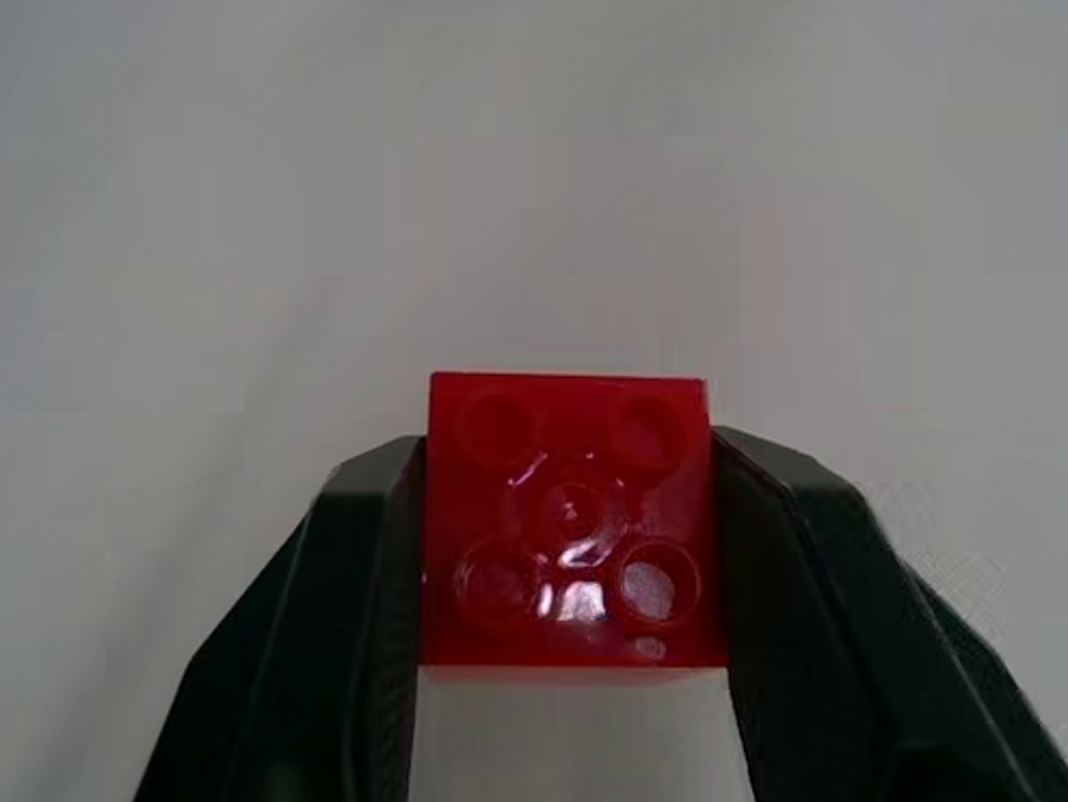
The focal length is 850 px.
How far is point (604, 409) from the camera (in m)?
0.092
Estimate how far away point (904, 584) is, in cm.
6.4
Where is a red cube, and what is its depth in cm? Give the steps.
Pixel: (573, 522)
Edge pixels: (572, 667), (575, 378)
Apparent span = √((575 − 572)² + (667 − 378)²) = 289 px
Real span ≈ 3.0 cm
Depth = focal length × real span / apparent span = 850 × 3.0 / 289 = 8.8 cm
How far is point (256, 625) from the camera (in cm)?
6.5
